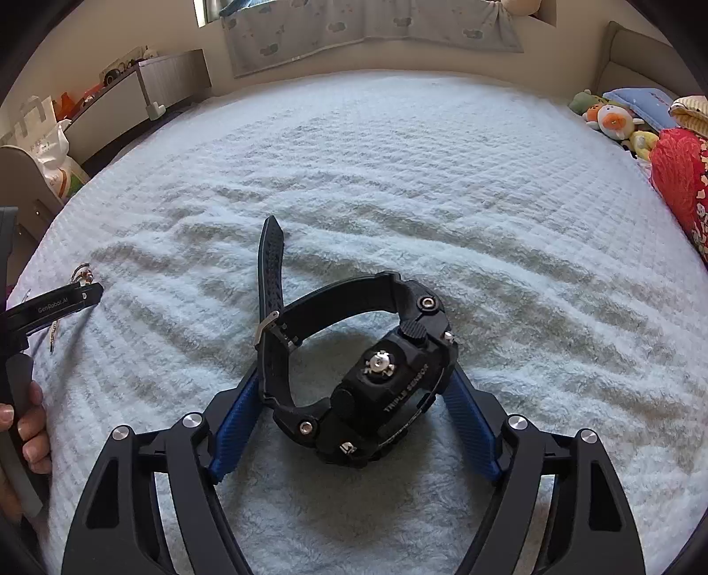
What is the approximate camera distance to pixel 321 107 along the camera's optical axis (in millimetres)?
364

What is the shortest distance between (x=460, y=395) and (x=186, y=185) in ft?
1.01

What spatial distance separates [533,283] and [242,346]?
0.512 feet

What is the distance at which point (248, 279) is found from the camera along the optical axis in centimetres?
14.2

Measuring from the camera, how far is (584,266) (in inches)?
5.24

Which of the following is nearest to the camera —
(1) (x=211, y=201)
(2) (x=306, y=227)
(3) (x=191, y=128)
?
(2) (x=306, y=227)

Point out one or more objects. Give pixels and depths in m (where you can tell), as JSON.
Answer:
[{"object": "red cushion", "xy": [677, 176]}, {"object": "fluffy pale-blue blanket", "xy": [398, 176], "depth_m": 0.200}, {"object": "patterned cloth", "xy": [371, 35]}]

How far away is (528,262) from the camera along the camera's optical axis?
13.8 cm

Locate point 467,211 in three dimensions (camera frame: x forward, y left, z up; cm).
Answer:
(17.0, -7.8, 6.3)

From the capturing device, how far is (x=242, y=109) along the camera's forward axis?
0.47 metres

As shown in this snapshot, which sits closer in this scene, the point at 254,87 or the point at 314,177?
the point at 314,177

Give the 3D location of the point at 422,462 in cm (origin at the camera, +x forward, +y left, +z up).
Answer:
(8.6, -2.5, -5.9)

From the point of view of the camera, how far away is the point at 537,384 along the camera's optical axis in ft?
0.32

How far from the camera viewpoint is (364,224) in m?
0.16

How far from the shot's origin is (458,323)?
12.0 centimetres

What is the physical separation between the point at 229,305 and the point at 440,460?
4.84 inches

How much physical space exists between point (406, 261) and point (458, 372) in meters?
0.07

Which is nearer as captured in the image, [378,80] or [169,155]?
[169,155]
